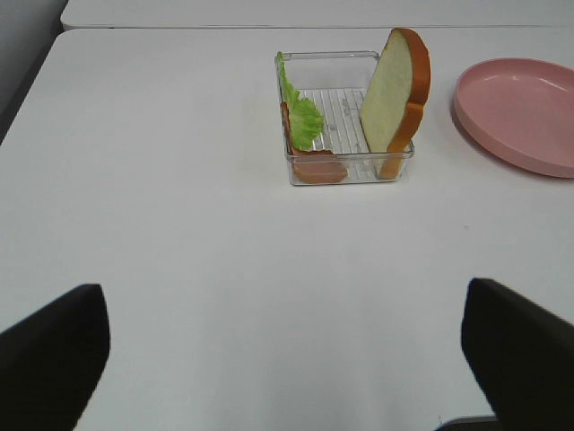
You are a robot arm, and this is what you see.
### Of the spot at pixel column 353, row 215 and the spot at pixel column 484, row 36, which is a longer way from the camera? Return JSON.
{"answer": "spot at pixel column 484, row 36"}

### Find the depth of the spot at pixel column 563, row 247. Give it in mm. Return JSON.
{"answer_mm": 436}

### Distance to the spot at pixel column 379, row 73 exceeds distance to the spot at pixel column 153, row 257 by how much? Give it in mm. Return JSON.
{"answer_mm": 77}

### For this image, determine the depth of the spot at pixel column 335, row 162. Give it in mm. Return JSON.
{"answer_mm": 460}

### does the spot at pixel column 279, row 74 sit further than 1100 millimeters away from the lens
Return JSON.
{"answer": false}

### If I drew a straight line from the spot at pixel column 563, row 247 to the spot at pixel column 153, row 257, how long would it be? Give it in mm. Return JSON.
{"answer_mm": 395}

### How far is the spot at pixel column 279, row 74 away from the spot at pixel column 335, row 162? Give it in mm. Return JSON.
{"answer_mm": 151}

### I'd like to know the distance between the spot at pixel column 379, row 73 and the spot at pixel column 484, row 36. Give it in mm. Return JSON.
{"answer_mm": 296}

